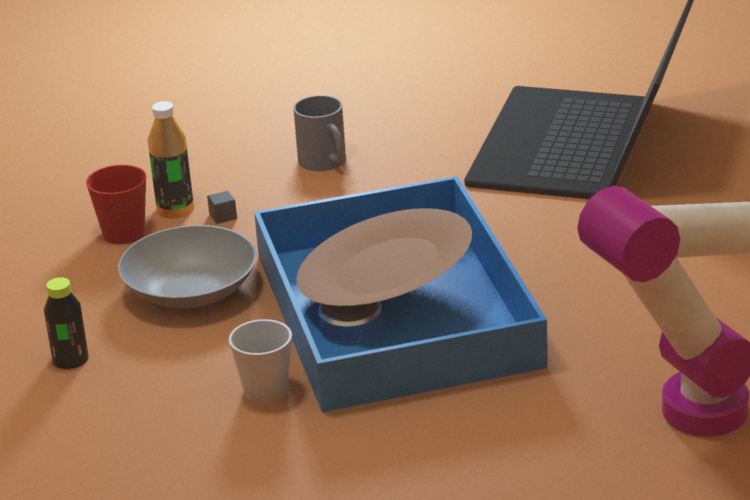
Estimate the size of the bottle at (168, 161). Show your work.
Real size: about 18.0 cm
Opposite edges: (161, 101), (176, 217)
Size in the image = sqrt((176 - 161)^2 + (217 - 101)^2) = 117 px
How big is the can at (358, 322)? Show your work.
Real size: about 8.3 cm
Opposite edges: (319, 324), (382, 321)
Size in the image = sqrt((382 - 319)^2 + (324 - 321)^2) = 63 px
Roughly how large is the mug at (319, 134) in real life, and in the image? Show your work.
Real size: about 12.1 cm
Opposite edges: (317, 95), (322, 171)
Size in the image = sqrt((322 - 317)^2 + (171 - 95)^2) = 76 px
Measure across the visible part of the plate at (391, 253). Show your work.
Real size: about 24.7 cm
Opposite edges: (298, 285), (470, 228)
Size in the image = sqrt((470 - 298)^2 + (285 - 228)^2) = 181 px
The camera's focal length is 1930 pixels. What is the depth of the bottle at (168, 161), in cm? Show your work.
Distance from the camera = focal length * real size / size in the image = 1930 * 18.0 / 117 = 296.9 cm
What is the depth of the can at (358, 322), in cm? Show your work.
Distance from the camera = focal length * real size / size in the image = 1930 * 8.3 / 63 = 254.3 cm
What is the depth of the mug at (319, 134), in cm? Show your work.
Distance from the camera = focal length * real size / size in the image = 1930 * 12.1 / 76 = 307.3 cm
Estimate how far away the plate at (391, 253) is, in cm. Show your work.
Distance from the camera = focal length * real size / size in the image = 1930 * 24.7 / 181 = 263.4 cm
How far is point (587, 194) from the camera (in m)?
2.855
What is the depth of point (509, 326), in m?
2.446
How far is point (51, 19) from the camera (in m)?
3.532
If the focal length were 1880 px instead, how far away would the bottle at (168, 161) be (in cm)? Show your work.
Distance from the camera = focal length * real size / size in the image = 1880 * 18.0 / 117 = 289.2 cm
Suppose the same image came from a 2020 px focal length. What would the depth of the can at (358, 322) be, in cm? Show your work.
Distance from the camera = focal length * real size / size in the image = 2020 * 8.3 / 63 = 266.1 cm
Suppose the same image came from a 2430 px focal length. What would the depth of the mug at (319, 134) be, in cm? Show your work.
Distance from the camera = focal length * real size / size in the image = 2430 * 12.1 / 76 = 386.9 cm
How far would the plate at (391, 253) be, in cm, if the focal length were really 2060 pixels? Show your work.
Distance from the camera = focal length * real size / size in the image = 2060 * 24.7 / 181 = 281.1 cm
